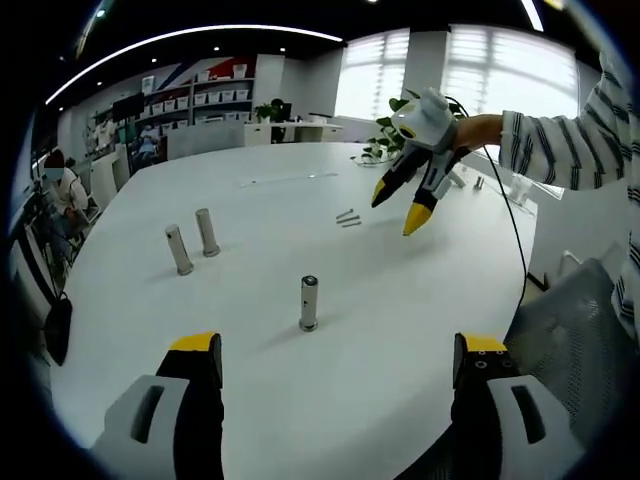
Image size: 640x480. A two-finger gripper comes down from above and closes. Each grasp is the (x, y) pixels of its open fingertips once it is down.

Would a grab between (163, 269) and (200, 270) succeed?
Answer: No

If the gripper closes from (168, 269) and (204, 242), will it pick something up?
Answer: No

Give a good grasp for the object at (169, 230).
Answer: [[164, 255], [191, 243]]

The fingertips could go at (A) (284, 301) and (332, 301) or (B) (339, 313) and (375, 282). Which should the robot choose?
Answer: A

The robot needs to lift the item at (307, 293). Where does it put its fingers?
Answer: [[294, 283], [326, 327]]

